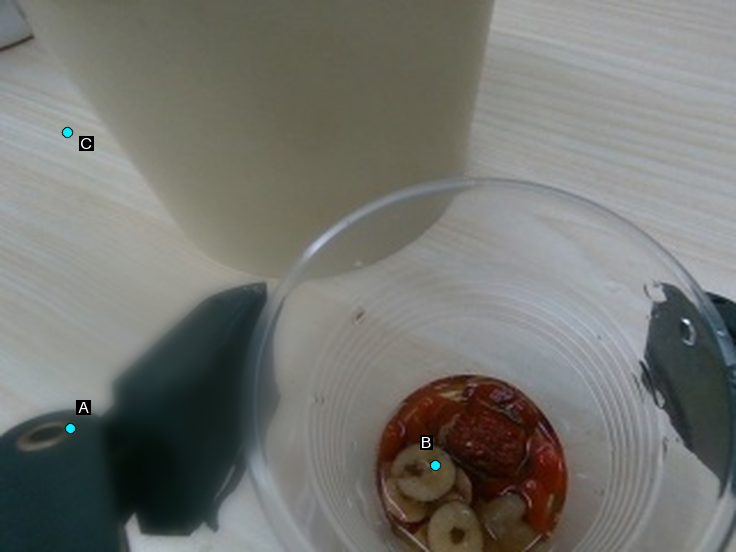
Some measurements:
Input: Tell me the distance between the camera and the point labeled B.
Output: ~0.101 metres
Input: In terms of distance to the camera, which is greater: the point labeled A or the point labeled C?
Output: the point labeled C
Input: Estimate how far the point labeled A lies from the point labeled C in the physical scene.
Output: ~0.243 metres
